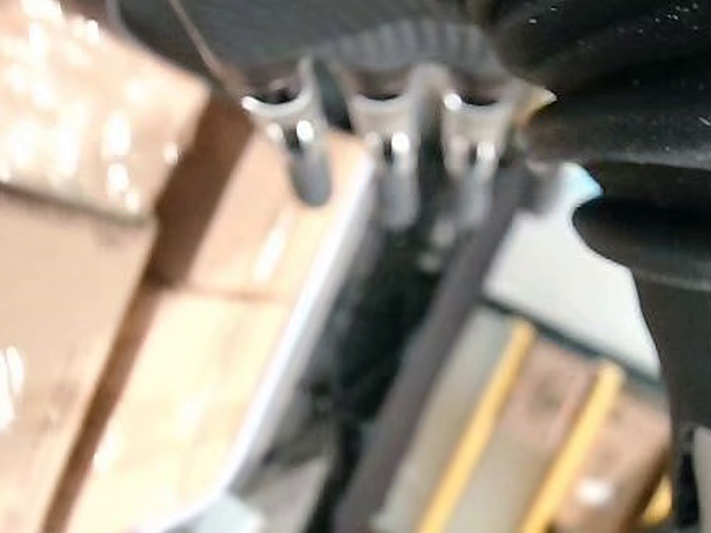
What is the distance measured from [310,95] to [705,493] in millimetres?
133

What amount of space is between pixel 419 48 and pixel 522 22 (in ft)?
0.125

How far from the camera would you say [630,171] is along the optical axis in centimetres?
6.6

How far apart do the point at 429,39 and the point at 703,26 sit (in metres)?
0.055

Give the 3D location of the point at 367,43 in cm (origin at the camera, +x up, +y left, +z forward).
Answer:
(4.3, -0.3, 10.1)

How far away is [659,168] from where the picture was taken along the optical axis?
62 millimetres

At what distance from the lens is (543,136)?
0.071m

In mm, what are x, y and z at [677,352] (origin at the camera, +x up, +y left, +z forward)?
(-14, -52, 74)

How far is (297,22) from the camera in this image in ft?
0.323

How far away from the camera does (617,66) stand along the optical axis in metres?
0.062

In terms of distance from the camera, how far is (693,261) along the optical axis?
6.0 cm

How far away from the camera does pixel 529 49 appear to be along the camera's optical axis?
69mm

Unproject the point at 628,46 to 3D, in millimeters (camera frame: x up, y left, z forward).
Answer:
(26, -33, 59)

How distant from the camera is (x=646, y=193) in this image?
6.6 cm

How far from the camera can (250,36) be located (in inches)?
4.20
